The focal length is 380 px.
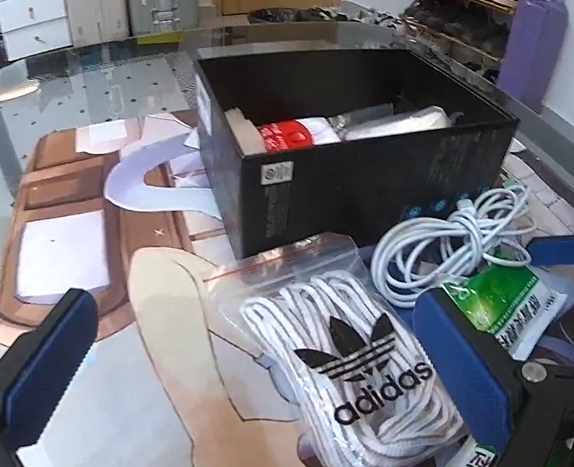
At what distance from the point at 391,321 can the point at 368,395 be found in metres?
0.040

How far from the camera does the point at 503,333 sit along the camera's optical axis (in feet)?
0.541

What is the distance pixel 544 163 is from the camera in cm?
30.2

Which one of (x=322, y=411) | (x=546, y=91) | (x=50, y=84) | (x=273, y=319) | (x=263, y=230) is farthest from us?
(x=546, y=91)

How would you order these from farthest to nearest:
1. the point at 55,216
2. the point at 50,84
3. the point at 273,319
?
the point at 50,84
the point at 55,216
the point at 273,319

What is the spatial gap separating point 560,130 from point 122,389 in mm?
1709

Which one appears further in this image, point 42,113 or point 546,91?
point 546,91

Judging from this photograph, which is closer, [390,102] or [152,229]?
[152,229]

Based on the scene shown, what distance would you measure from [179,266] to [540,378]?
17.3 cm

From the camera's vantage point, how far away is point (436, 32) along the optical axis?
4.879 feet

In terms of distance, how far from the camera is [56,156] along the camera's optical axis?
25.6 cm

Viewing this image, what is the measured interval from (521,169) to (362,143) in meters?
0.223

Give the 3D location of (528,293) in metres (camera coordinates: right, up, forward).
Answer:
(0.138, -0.039, 0.184)

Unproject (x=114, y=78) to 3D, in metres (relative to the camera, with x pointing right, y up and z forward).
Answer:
(-0.200, 0.175, 0.376)

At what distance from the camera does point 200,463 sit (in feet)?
0.417

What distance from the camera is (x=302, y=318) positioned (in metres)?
0.155

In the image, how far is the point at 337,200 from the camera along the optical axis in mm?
178

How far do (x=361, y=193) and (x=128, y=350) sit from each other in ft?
0.437

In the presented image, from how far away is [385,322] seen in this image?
0.510 ft

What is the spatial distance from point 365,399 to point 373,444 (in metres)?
0.018

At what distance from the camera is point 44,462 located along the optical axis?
0.112 meters

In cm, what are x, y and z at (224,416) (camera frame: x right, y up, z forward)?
(-2.4, -7.7, 14.3)

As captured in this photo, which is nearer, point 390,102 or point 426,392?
point 426,392
